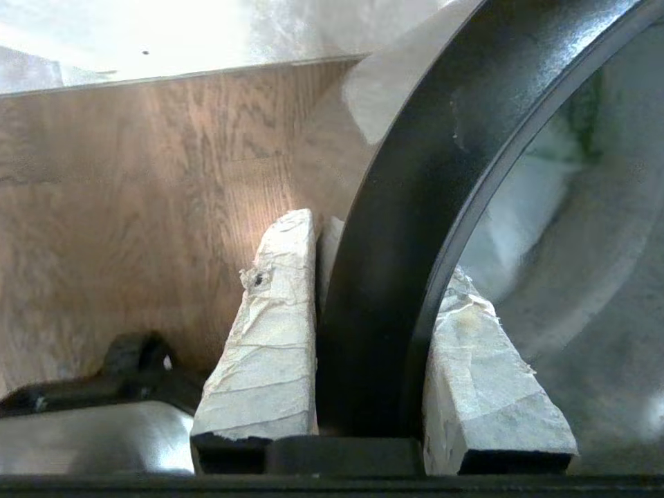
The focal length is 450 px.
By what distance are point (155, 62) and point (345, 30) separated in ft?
0.93

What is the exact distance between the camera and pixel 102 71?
0.65 m

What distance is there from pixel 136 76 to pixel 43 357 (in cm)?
51.2

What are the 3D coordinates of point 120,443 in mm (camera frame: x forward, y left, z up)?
(484, 236, -217)

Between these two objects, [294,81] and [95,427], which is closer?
[95,427]

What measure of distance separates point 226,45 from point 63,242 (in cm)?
41.0

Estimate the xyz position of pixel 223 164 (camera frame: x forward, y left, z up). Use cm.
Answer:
(68.6, 16.9, 13.0)

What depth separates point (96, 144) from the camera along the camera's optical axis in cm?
67.6

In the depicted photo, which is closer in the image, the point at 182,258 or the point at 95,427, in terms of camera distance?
the point at 95,427

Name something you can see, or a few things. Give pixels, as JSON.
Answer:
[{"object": "trash bag", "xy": [600, 208]}]

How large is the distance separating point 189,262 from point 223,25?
0.36 m

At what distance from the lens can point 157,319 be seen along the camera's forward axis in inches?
29.45

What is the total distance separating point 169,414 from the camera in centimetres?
49.8

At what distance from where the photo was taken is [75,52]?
0.65 meters

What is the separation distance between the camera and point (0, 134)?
670mm

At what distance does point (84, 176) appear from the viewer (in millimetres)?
688

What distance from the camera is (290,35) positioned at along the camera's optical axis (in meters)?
0.64
